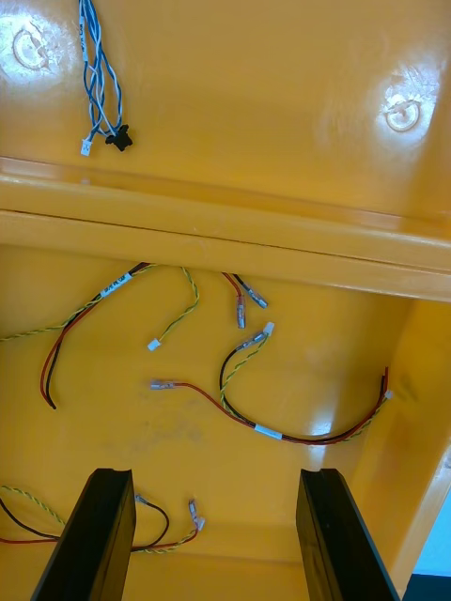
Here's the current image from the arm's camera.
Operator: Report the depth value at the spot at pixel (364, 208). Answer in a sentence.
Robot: It's roughly 229 mm from the lens.
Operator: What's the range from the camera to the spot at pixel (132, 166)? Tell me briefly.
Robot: Roughly 217 mm.
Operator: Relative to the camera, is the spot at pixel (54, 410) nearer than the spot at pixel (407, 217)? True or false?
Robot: false
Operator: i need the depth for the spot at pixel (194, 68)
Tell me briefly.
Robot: Around 201 mm.
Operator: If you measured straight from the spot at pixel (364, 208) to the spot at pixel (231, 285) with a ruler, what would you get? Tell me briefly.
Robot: Somewhere around 95 mm.
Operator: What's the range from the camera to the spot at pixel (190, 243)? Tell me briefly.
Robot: Close to 169 mm.
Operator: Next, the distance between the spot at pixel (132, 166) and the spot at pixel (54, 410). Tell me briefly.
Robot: Somewhere around 181 mm.
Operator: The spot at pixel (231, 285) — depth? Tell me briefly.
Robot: Around 241 mm.
